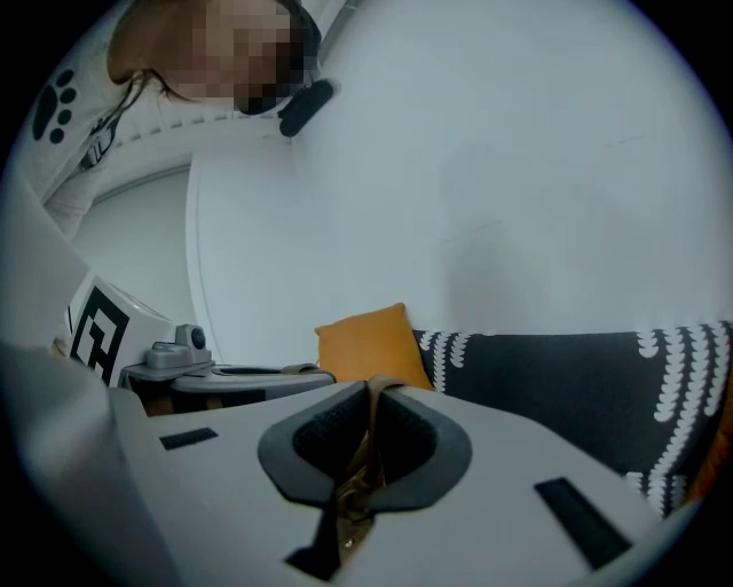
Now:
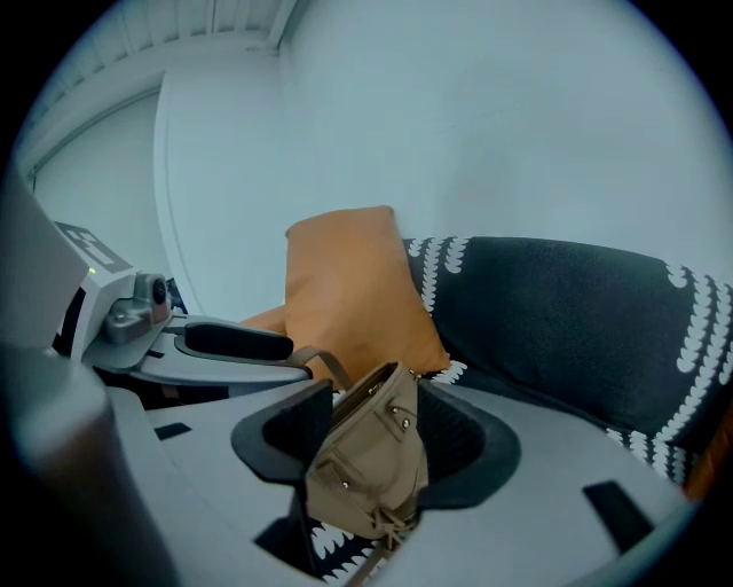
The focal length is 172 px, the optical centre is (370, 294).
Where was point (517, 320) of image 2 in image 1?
[511, 404]
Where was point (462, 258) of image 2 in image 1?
[463, 355]
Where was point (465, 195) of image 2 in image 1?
[463, 299]
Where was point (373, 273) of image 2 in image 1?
[393, 372]
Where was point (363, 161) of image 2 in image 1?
[375, 260]
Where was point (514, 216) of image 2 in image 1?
[504, 316]
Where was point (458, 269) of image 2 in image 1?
[461, 365]
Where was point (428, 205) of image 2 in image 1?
[434, 305]
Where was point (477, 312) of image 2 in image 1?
[479, 399]
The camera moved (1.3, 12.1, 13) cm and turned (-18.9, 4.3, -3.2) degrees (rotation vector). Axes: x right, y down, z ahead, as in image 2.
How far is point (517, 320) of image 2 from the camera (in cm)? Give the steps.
In image 1: (511, 404)
Lens distortion: too large to triangulate
Depth by eye ≈ 29.4 cm
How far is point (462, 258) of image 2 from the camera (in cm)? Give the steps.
In image 1: (463, 355)
Lens distortion: too large to triangulate
Depth by eye ≈ 39.0 cm
